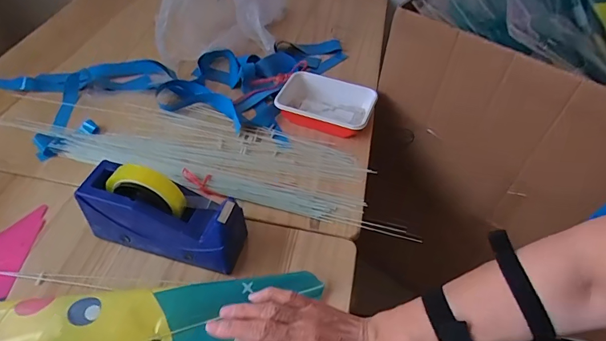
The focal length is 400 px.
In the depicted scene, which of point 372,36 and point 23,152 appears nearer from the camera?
point 23,152

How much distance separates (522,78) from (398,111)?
20.5 centimetres

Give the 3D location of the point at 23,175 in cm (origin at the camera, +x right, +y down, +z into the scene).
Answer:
(-44.1, 0.7, 63.2)

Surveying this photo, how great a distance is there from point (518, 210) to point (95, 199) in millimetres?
661

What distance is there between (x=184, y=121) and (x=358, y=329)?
49.4cm

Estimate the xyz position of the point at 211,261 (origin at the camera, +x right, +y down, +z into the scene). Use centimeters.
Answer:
(-11.7, 11.7, 51.5)

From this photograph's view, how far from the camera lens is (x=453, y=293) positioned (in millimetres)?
380

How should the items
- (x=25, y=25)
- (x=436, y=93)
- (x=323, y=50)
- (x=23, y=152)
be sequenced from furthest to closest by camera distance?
(x=25, y=25) > (x=323, y=50) > (x=436, y=93) > (x=23, y=152)

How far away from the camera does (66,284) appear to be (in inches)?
20.10

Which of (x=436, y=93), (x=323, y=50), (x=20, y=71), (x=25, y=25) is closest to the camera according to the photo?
(x=436, y=93)

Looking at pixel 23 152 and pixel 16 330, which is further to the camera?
pixel 23 152

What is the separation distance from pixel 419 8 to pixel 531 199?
36.3 centimetres

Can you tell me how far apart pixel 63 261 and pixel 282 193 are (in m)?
0.314

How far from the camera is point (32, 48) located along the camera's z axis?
1210mm

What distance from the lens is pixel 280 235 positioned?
0.588 meters

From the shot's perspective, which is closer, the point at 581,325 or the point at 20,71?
the point at 581,325

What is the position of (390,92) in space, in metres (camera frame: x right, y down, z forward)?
(0.184, -0.164, 0.844)

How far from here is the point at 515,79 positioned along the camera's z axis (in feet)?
2.060

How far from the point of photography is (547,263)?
342 millimetres

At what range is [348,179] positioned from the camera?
0.650 meters

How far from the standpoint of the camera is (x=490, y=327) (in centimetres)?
35.2

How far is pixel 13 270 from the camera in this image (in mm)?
521

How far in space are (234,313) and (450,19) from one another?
1.714 ft
